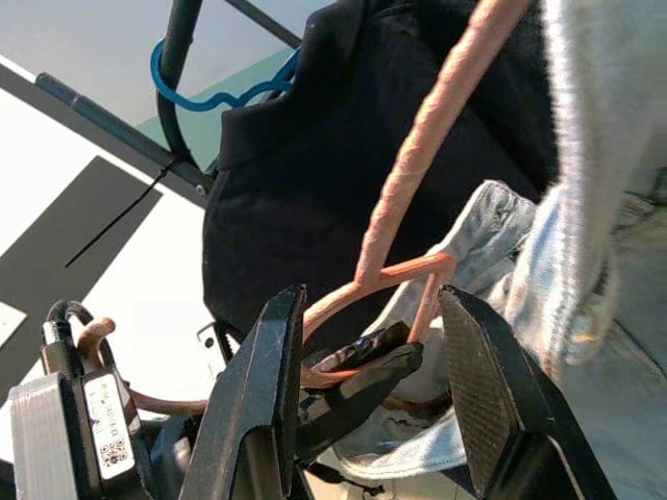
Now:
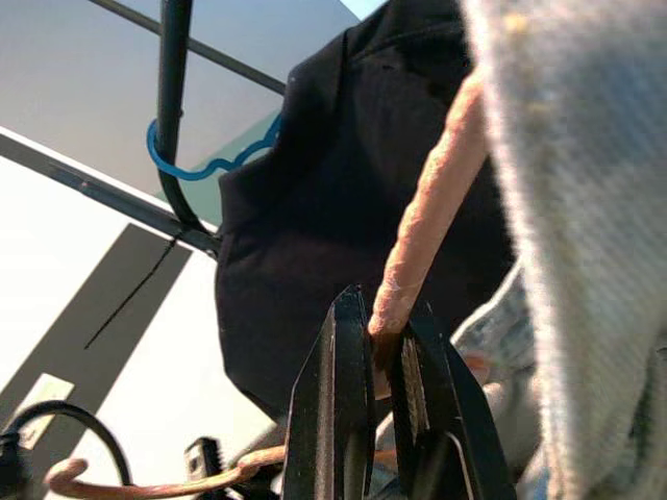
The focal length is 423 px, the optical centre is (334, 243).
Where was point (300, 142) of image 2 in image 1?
[311, 90]
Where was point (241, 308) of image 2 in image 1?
[227, 244]
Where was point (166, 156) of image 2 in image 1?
[169, 81]
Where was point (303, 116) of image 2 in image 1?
[318, 65]
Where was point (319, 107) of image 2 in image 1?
[334, 60]
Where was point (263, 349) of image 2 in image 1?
[243, 285]
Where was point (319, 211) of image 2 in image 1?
[317, 161]
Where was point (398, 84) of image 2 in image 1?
[411, 51]
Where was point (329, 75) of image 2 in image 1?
[348, 30]
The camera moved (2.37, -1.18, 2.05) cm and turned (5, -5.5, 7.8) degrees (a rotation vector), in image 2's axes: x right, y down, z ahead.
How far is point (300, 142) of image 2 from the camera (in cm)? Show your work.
Same point in image 1: (311, 90)
Lens distortion: small
Corrected for the turn = (311, 90) rotated by (-5, 5.5, -7.8) degrees = (334, 132)
Parallax in x = 334 − 300 = 34 px
Pixels from centre = 334 − 334 = 0 px
Depth = (focal length × move right − pixels from centre × move ahead) ÷ parallax = (423 × 2.37 − 0 × 2.05) ÷ 34 = (1002.51 − 0) ÷ 34 = 1002.51 ÷ 34 = 29.5 cm
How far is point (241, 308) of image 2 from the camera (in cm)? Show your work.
Same point in image 1: (227, 244)
Lens distortion: small
Corrected for the turn = (227, 244) rotated by (-5, 5.5, -7.8) degrees = (272, 292)
Parallax in x = 272 − 241 = 31 px
Pixels from centre = 272 − 334 = -62 px
Depth = (focal length × move right − pixels from centre × move ahead) ÷ parallax = (423 × 2.37 − (-62) × 2.05) ÷ 31 = (1002.51 − (-127.1)) ÷ 31 = 1129.61 ÷ 31 = 36.4 cm
